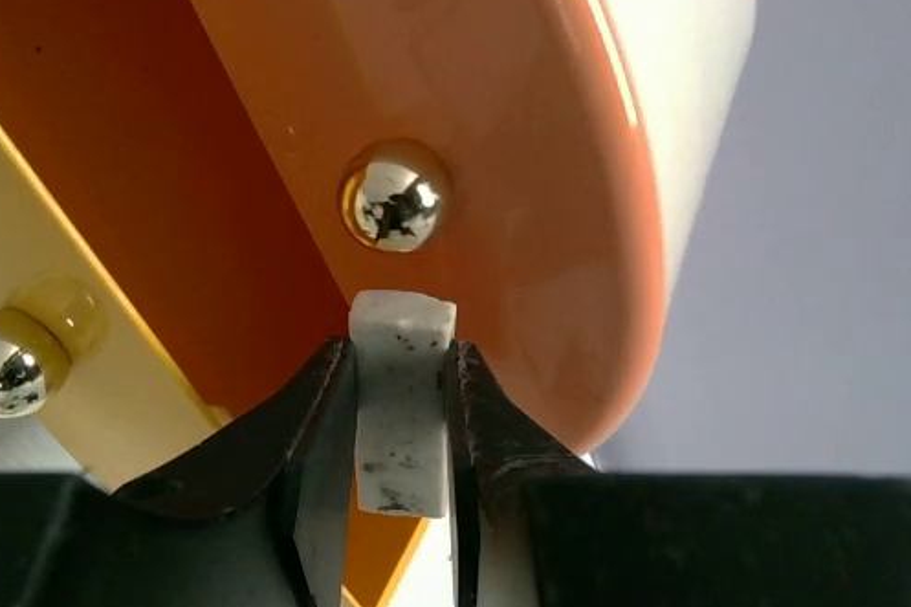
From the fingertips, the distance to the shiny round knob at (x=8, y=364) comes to 80 millimetres.
